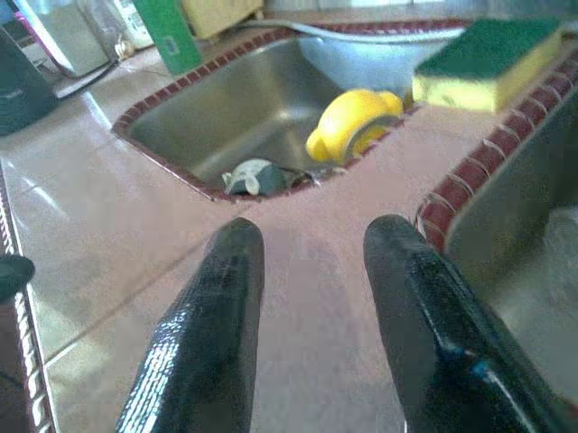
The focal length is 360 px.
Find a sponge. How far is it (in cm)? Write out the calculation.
Pixel: (492, 50)
Endpoints: (435, 105), (552, 17)
Apparent size = sqrt((552 - 435)^2 + (105 - 17)^2) = 146 px
Physical size ≈ 10.3 cm
Depth = focal length * physical size / apparent size = 360 * 10.3 / 146 = 25.4 cm
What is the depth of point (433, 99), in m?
0.270
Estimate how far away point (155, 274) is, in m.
0.221
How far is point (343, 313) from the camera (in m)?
0.161
